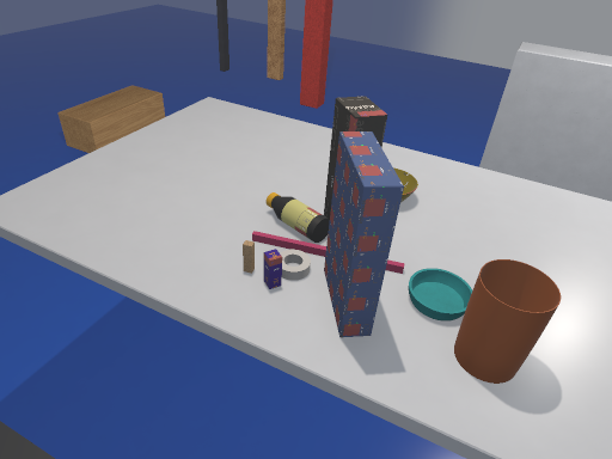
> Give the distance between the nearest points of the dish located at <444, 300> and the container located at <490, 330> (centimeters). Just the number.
2.1
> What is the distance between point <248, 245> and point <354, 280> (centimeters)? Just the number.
20.8
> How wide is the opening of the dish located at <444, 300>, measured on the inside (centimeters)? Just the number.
9.4
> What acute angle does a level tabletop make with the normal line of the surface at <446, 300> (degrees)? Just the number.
90
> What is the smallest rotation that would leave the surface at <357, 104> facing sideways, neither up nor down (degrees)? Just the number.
90
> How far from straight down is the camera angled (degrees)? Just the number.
54
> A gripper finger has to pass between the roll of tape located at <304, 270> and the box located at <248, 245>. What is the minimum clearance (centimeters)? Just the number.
3.6
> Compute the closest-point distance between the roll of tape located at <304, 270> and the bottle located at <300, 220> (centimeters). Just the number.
4.0
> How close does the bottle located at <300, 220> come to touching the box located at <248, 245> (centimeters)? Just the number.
11.6
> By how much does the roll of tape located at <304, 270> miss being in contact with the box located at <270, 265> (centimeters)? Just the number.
0.8
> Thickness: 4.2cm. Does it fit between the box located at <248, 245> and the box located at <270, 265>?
no
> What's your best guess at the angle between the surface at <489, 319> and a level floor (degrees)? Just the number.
89
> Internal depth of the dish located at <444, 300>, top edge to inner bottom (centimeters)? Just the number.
2.2
